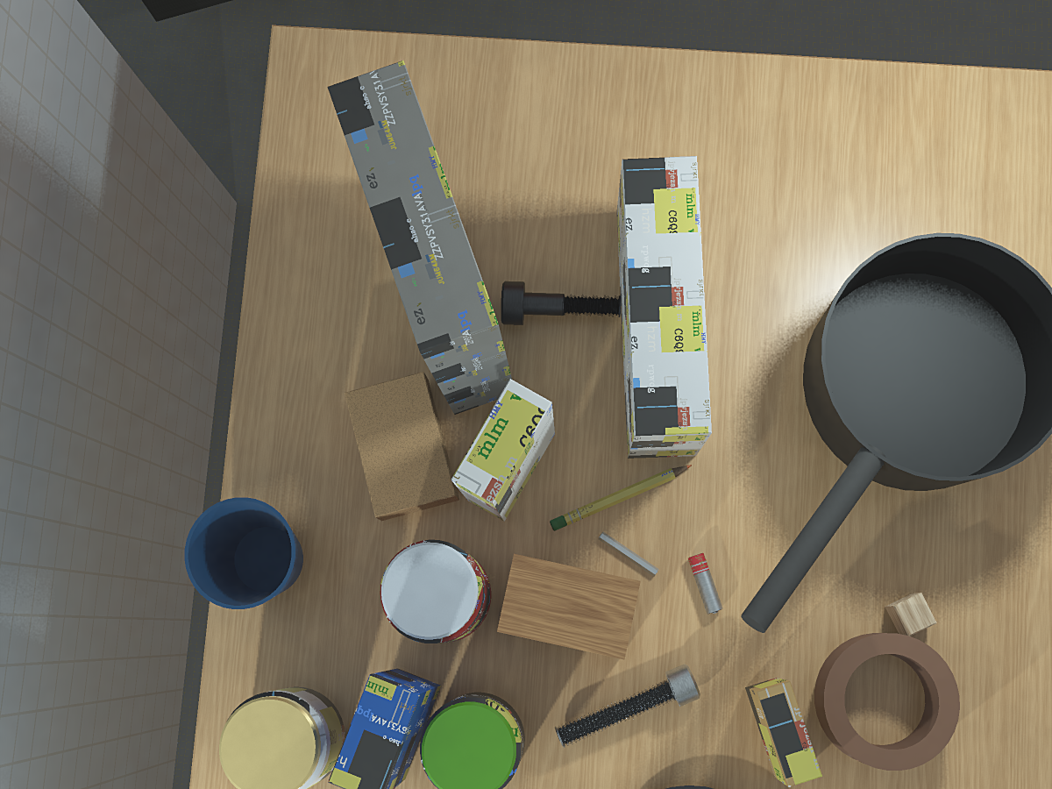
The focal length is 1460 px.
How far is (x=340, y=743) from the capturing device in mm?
1211

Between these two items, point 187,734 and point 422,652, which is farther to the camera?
point 187,734

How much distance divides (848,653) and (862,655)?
1.1 cm

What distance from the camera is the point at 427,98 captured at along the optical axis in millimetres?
1328

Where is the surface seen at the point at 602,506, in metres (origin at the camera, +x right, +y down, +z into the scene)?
(0.066, 0.096, 1.254)

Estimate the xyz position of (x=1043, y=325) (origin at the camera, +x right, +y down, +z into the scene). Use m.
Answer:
(0.426, -0.057, 1.204)

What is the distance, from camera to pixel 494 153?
51.86 inches

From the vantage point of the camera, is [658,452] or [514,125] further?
[514,125]

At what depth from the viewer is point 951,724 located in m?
1.178

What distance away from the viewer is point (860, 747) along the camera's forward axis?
3.865 ft

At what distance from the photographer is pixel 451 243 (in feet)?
3.290

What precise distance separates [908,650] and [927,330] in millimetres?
280

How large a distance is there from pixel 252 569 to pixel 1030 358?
2.265 ft

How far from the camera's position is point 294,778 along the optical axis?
1.120 metres

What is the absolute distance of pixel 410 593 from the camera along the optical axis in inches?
43.95

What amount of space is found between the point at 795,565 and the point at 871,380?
22.9 cm

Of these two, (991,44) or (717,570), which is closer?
(717,570)
